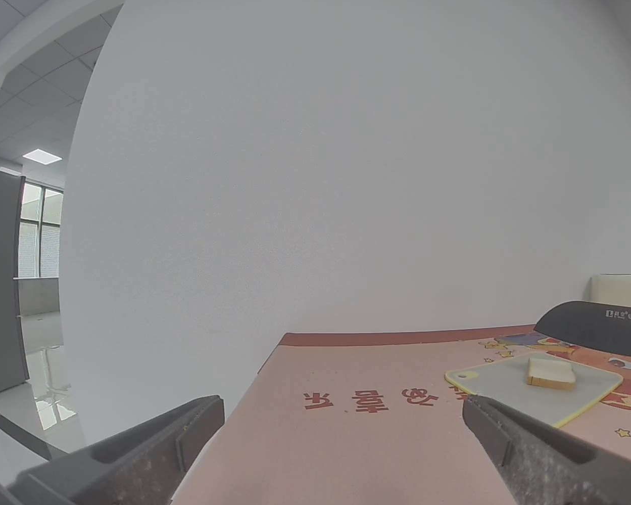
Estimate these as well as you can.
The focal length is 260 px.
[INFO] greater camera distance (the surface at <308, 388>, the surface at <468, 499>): surface at <308, 388>
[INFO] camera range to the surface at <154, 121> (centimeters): 73
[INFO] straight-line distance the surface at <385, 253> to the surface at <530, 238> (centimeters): 48
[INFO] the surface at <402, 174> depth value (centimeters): 69
